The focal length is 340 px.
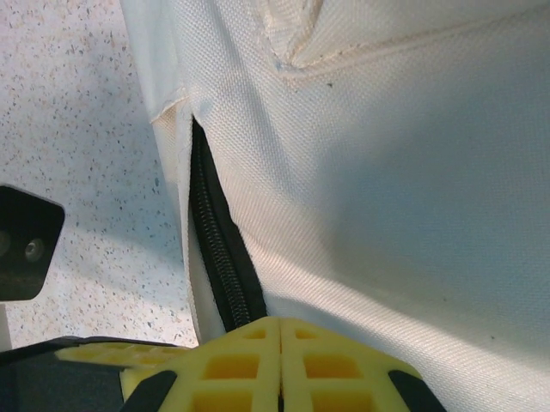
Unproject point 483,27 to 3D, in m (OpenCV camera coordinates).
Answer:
(0.061, -0.054, 0.098)

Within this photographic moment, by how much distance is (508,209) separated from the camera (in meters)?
0.11

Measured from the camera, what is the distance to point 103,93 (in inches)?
8.74

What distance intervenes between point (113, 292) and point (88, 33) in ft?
0.60

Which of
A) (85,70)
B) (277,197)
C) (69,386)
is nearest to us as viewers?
(69,386)

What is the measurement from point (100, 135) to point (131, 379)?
0.606 ft

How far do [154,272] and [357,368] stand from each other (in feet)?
0.63

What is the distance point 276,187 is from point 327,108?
0.03 m

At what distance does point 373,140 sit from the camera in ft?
0.38

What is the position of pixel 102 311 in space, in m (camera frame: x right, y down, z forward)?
(-0.137, 0.080, 0.263)

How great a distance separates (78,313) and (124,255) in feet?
0.29

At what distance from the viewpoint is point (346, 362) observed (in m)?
0.07

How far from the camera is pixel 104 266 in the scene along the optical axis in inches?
9.94

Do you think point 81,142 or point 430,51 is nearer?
point 430,51

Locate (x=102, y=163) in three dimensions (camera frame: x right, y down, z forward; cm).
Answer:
(-12.2, -3.2, 23.4)

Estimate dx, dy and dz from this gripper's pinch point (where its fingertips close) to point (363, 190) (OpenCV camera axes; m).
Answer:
(0.030, -0.041, 0.029)

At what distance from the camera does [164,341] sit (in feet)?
0.77

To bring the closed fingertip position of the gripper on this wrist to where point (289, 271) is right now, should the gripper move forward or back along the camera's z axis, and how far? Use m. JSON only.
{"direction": "forward", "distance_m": 0.043}

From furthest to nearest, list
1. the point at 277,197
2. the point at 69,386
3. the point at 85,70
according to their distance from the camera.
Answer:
1. the point at 85,70
2. the point at 277,197
3. the point at 69,386

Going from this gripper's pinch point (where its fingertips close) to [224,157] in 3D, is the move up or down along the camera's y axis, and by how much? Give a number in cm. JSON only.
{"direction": "up", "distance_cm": 5.4}

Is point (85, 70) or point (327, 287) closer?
point (327, 287)

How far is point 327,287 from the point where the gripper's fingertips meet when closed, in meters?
0.04

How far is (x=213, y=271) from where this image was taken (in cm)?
14.2

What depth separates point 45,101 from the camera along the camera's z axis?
252 millimetres

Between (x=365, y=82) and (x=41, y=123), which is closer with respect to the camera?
(x=365, y=82)

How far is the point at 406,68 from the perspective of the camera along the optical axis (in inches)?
4.16

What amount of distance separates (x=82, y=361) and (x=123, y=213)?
145mm
